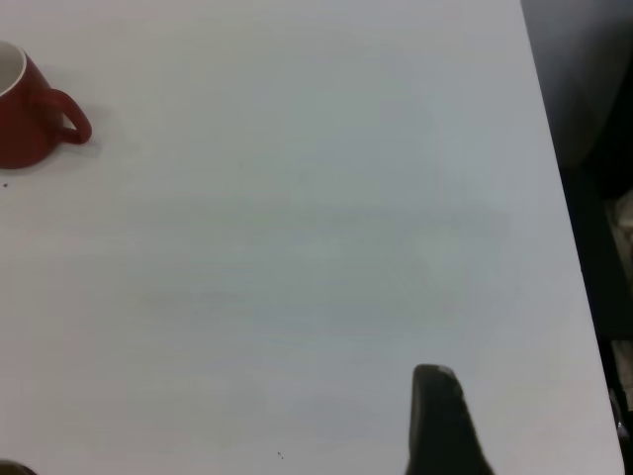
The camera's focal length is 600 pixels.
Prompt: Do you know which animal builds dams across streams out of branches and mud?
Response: The beaver

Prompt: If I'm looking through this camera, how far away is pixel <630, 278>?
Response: approx. 34.7in

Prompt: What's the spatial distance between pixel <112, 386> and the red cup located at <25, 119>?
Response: approx. 9.4in

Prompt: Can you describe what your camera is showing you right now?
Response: I'm looking down at a pale, mostly empty table with a mug partly in view at the upper left. A dark gripper finger shows at the bottom, and there is a darker area past the table's right edge.

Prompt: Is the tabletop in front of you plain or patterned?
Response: Mostly plain, with tiny dark specks

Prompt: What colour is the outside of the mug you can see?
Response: The outside of the mug is dark red.

